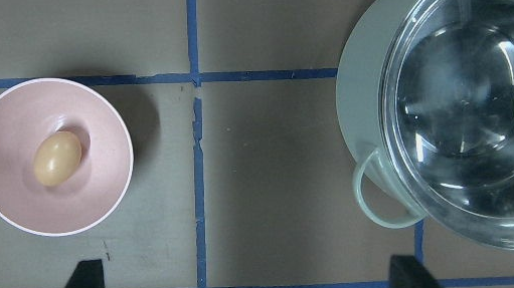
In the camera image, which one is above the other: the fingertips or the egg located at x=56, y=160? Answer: The egg located at x=56, y=160
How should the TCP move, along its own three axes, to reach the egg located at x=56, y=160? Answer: 16.3 cm to the left, 3.2 cm down, 30.3 cm forward
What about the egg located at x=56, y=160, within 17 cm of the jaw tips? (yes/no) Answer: No
